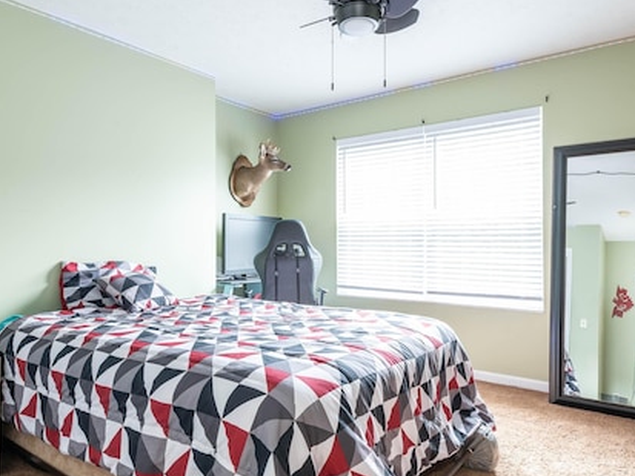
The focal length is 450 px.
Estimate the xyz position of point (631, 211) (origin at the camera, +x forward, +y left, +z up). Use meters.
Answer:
(3.26, -2.20, 0.19)

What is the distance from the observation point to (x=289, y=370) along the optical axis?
5.02 feet

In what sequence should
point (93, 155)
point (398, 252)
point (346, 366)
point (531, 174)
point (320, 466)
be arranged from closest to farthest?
point (320, 466), point (346, 366), point (93, 155), point (531, 174), point (398, 252)

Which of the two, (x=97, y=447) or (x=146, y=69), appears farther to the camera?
(x=146, y=69)

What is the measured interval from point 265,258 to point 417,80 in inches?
84.2

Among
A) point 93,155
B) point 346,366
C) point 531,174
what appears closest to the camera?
point 346,366

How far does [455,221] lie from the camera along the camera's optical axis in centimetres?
409

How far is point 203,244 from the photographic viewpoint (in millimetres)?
3973

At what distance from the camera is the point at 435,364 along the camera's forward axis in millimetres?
2123

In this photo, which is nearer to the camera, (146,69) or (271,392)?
(271,392)

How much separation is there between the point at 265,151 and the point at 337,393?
10.8ft

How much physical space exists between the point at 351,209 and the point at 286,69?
1569mm

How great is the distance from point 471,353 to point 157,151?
124 inches

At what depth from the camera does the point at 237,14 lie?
9.66 feet

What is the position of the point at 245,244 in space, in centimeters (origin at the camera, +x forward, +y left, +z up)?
(456, 74, -7)

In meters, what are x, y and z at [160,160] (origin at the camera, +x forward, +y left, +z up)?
(3.61, 1.27, 0.63)

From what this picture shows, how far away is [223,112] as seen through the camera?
15.0ft

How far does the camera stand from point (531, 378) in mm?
3694

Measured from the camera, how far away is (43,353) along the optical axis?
2.12 meters

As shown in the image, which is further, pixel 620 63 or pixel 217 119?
pixel 217 119

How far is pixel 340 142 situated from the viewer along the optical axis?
4796 mm

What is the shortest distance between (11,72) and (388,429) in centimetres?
295

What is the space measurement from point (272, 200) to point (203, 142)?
1.39 m
